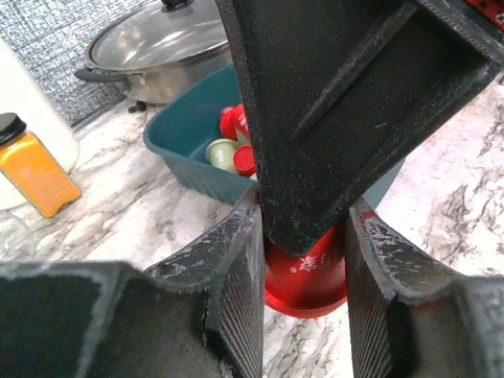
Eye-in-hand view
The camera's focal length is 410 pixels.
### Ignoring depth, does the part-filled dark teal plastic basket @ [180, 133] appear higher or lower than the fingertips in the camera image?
higher

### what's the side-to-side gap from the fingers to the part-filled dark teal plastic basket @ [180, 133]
13.5 centimetres left

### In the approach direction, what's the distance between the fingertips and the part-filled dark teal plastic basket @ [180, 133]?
20.6 centimetres

